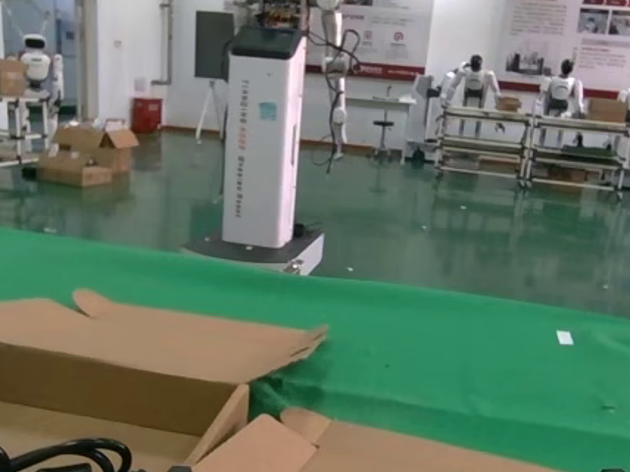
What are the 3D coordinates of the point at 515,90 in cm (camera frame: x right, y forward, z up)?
(218.6, 615.1, 158.5)

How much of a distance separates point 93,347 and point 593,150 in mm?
6060

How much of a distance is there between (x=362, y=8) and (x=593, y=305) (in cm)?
452.6

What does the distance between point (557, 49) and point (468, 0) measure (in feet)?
3.551

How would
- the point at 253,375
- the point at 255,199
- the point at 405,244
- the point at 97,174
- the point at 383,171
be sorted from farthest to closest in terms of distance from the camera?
the point at 383,171 → the point at 97,174 → the point at 405,244 → the point at 255,199 → the point at 253,375

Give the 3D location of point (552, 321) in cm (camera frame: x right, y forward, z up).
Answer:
(30.8, 72.6, -11.1)

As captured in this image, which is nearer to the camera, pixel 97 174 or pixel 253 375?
pixel 253 375

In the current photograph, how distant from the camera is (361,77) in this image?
6511 mm

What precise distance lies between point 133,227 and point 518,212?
309.9 centimetres

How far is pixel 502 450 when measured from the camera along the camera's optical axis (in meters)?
0.465

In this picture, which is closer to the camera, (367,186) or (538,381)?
(538,381)

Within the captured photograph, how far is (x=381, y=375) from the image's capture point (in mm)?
575

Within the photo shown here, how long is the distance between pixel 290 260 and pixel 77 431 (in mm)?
2135

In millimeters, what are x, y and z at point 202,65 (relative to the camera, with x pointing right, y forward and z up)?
(-1256, 6590, 1918)

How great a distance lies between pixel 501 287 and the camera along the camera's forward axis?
3.166 meters

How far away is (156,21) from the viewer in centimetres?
696.0

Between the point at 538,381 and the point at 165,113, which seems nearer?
the point at 538,381

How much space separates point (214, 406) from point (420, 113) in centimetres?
611.7

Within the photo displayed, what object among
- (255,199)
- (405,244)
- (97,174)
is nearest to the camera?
(255,199)

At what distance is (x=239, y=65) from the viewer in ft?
8.260

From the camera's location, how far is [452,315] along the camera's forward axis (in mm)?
726

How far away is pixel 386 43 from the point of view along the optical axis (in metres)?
6.371

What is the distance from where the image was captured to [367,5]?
6.303 m
